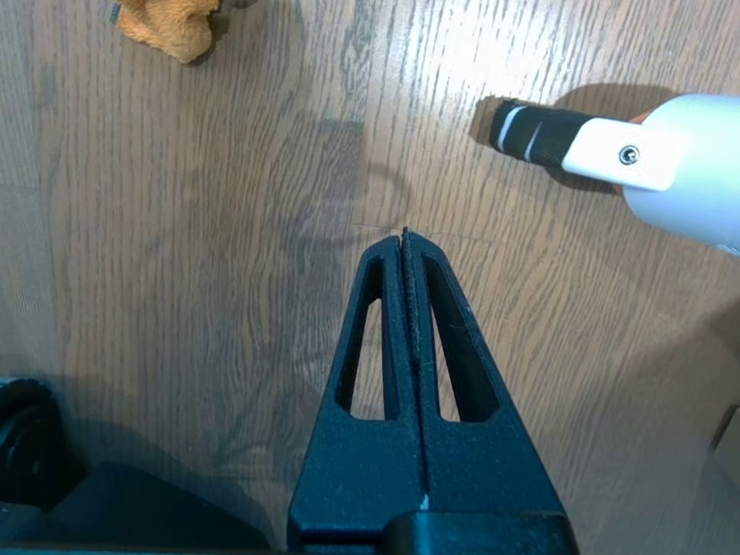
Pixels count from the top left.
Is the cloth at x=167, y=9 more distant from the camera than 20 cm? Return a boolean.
true
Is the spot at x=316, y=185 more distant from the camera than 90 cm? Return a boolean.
false
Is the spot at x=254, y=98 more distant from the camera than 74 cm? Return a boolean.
false
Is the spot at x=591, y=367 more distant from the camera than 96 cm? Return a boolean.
false
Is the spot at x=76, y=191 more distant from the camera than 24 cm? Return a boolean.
true
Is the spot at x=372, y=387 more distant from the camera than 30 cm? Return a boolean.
true
